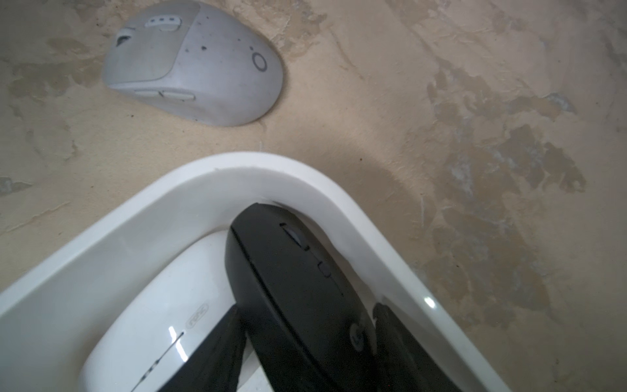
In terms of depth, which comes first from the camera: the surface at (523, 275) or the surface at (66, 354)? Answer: the surface at (66, 354)
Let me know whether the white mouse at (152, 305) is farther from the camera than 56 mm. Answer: yes
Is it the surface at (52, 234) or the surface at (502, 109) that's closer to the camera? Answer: the surface at (52, 234)
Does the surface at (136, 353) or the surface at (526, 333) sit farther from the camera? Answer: the surface at (526, 333)
